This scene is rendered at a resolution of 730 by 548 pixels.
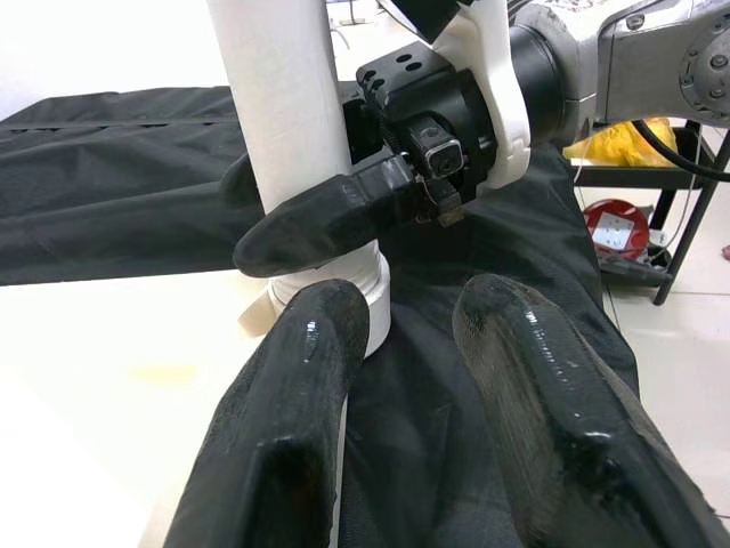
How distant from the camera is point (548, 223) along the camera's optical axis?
0.26m

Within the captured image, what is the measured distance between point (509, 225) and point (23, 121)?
0.52m

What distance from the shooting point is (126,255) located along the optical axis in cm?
26.6

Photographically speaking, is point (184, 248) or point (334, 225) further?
point (184, 248)

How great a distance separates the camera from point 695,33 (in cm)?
17.1

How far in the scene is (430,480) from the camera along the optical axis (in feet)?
0.53

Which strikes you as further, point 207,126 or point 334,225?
point 207,126

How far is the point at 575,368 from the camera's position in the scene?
0.06m

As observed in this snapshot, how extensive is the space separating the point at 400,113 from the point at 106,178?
26.8 centimetres

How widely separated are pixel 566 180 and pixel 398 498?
220mm

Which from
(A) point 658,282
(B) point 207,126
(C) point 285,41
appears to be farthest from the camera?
(A) point 658,282

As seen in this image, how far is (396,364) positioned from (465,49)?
0.12m

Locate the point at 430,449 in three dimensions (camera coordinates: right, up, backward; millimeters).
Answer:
(22, -65, -169)

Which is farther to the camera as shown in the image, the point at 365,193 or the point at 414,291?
the point at 414,291

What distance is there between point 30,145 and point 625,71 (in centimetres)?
45.7

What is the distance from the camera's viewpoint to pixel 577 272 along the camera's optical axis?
0.23 metres

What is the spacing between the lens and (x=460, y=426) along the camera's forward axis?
17.4cm

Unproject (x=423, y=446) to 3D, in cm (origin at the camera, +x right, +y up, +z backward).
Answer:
(1.9, -6.5, -17.0)

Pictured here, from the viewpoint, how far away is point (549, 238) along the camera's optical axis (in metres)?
0.25

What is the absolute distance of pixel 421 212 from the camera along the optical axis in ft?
0.56

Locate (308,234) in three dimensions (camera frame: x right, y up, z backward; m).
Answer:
(-0.021, 0.012, -0.153)

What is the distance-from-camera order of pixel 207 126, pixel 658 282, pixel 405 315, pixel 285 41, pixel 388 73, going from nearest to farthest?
pixel 285 41
pixel 388 73
pixel 405 315
pixel 207 126
pixel 658 282

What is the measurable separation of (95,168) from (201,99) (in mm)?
164
